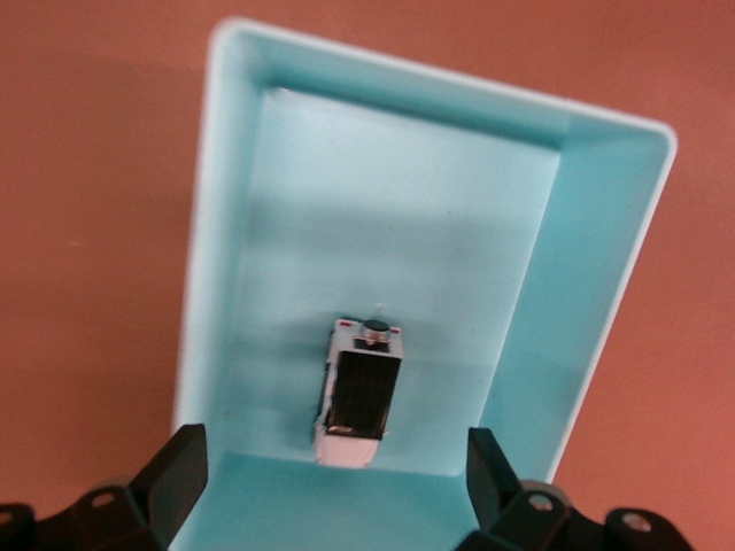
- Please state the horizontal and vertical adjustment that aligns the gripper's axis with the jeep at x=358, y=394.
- 0.004 meters to the right / 0.039 meters down
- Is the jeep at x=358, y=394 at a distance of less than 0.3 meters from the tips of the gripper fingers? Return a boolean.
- true
